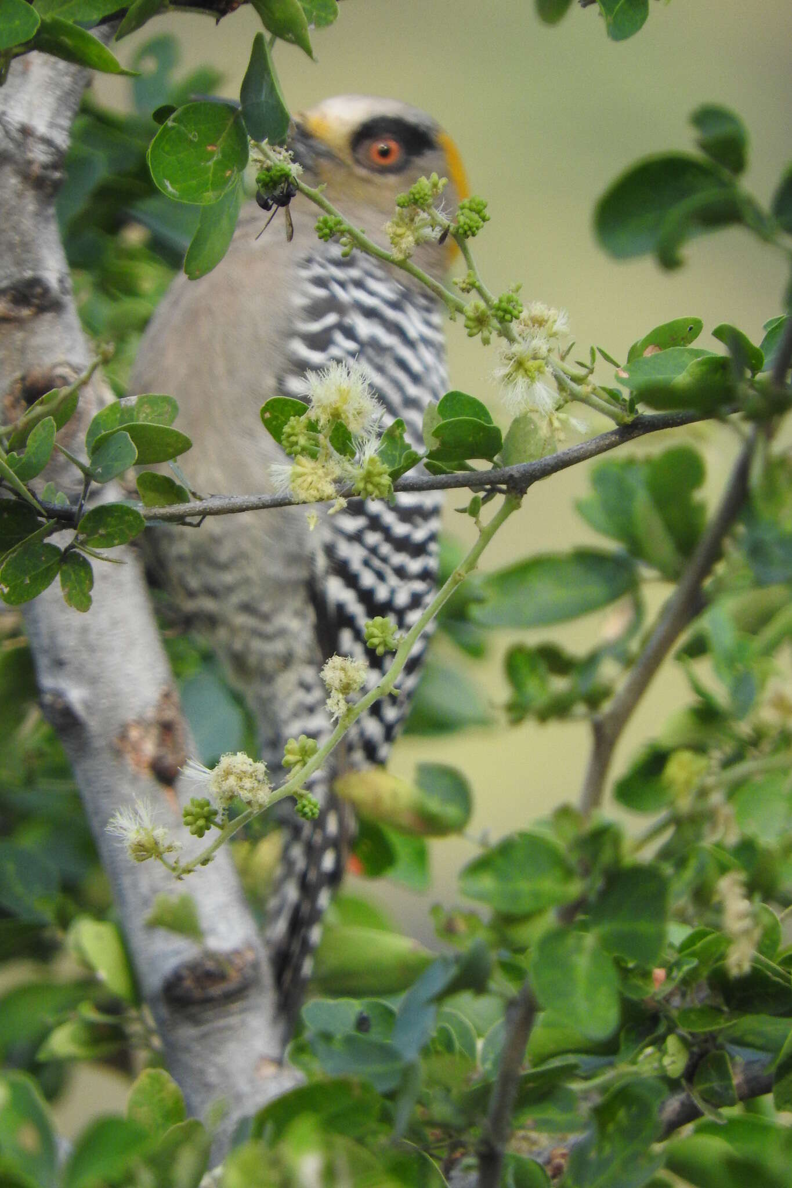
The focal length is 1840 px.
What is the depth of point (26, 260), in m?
0.506
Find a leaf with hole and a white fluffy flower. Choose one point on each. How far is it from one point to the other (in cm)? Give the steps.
Leaf with hole: pixel (199, 152), depth ≈ 38.7 cm
White fluffy flower: pixel (233, 779), depth ≈ 35.5 cm
Offset in the image plane ≈ 12.9 cm
Depth offset = 38.7 - 35.5 = 3.2 cm
Distance = sqrt(offset in the image plane^2 + depth offset^2) = sqrt(12.9^2 + 3.2^2) = 13.3 cm
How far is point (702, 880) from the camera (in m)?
0.417
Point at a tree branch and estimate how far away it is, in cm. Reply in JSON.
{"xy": [426, 482], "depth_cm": 36.4}
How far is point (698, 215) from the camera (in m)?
0.375
